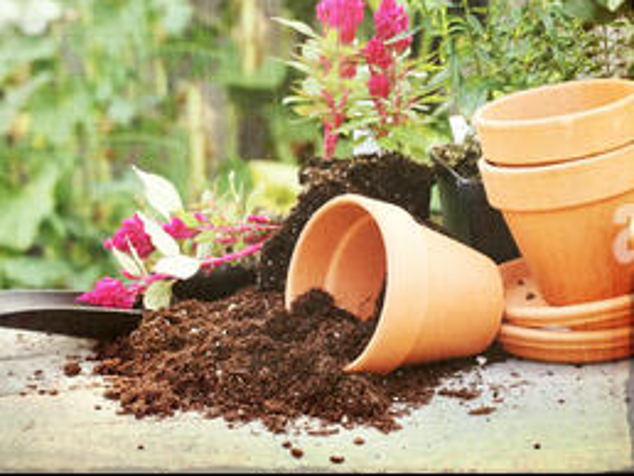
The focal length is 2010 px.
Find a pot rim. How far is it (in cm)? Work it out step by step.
Position in the image: (396, 276)
Edges: (350, 195), (401, 361)
Span in pixels = √((401 - 350)² + (361 - 195)²) = 174 px
Physical span ≈ 11.8 cm
Depth = focal length × physical span / span in pixels = 2010 × 11.8 / 174 = 136.3 cm
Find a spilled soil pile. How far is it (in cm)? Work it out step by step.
Position in the image: (269, 366)
Edges: (101, 352), (485, 391)
Span in pixels = √((485 - 101)² + (391 - 352)²) = 386 px
Physical span ≈ 26.5 cm
Depth = focal length × physical span / span in pixels = 2010 × 26.5 / 386 = 138.0 cm
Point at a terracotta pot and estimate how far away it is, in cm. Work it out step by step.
Position in the image: (406, 280)
Edges: (303, 231), (495, 334)
Span in pixels = √((495 - 303)² + (334 - 231)²) = 218 px
Physical span ≈ 15.0 cm
Depth = focal length × physical span / span in pixels = 2010 × 15.0 / 218 = 138.3 cm
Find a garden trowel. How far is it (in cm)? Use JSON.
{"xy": [45, 312], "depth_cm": 145.2}
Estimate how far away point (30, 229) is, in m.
1.76
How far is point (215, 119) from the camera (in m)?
1.73
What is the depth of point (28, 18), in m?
1.76
